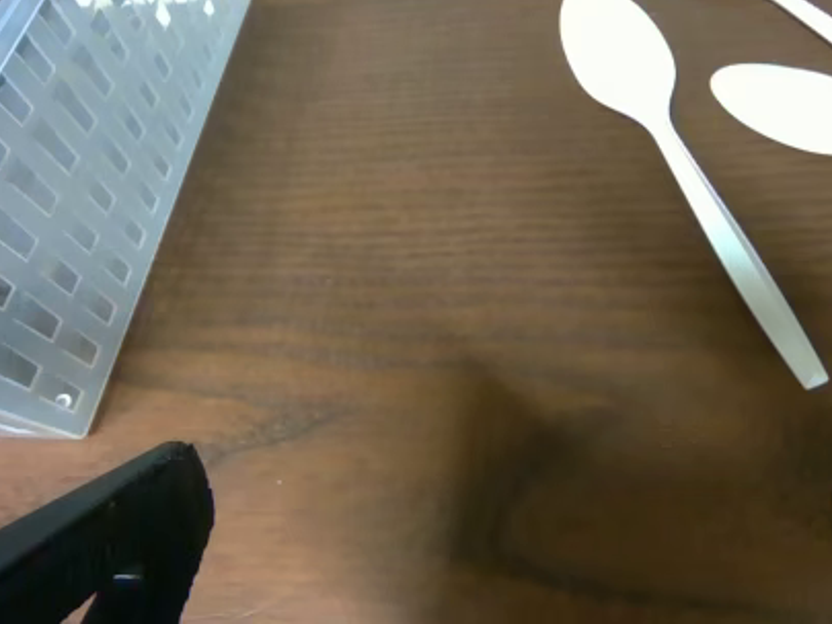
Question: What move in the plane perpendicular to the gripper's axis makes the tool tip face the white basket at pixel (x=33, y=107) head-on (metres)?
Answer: 0.124 left, 0.034 up

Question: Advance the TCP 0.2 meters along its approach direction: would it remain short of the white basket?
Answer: no

